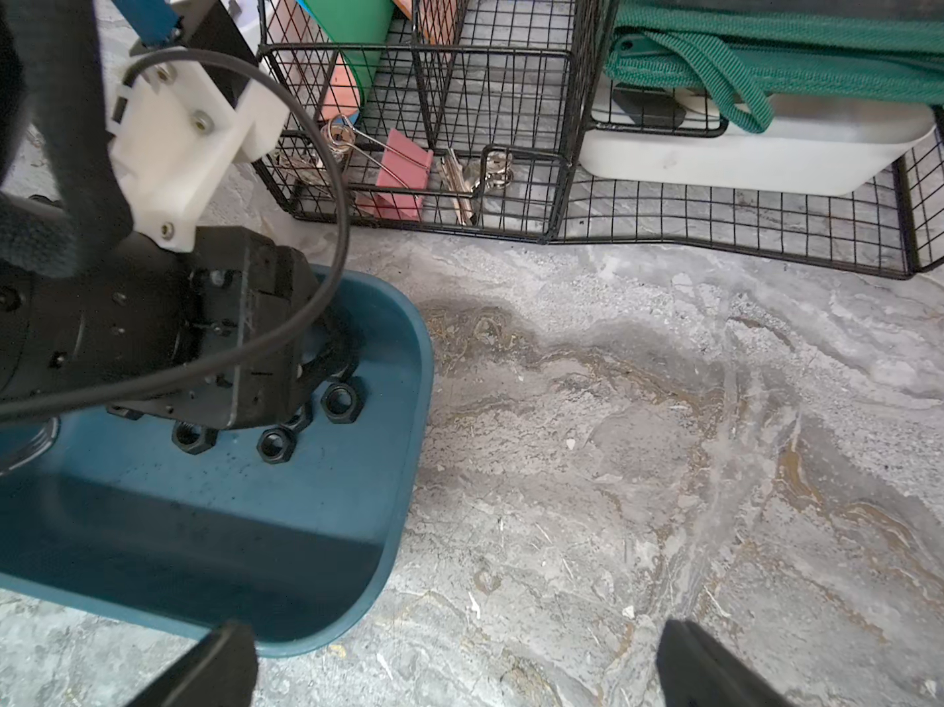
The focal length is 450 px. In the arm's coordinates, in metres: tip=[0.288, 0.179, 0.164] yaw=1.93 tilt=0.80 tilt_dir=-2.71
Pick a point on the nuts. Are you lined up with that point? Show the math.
Nuts: at (277, 443)
Spot straight below the gripper: (486, 592)
Offset right in the picture ≈ -0.125 m
Offset up in the picture ≈ 0.077 m
Picture right, in the arm's axes = (cos(yaw), sin(yaw)) = (cos(1.93), sin(1.93)) = (-0.352, 0.936)
Picture up, in the arm's axes = (-sin(yaw), cos(yaw)) = (-0.936, -0.352)
Move = offset right × picture right + offset up × picture up = -0.125 × (-0.352, 0.936) + 0.077 × (-0.936, -0.352) = (-0.028, -0.144) m
New position = tip + move = (0.288, 0.179) + (-0.028, -0.144) = (0.260, 0.035) m
Distance to move = √((-0.028)² + (-0.144)²) = 0.147 m
Lined up (within 0.02 m)? 0.147 ≥ 0.02, so no
